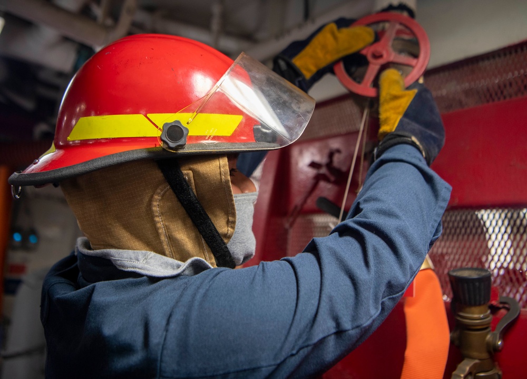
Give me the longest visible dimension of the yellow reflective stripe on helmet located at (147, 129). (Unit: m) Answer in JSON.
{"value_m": 0.264}
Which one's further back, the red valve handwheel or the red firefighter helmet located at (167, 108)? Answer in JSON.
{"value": "red valve handwheel"}
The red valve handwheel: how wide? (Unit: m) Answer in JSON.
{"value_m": 0.155}
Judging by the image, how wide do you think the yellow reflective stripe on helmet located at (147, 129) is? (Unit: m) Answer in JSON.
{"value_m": 0.028}
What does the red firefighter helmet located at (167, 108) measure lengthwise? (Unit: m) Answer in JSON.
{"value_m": 0.424}
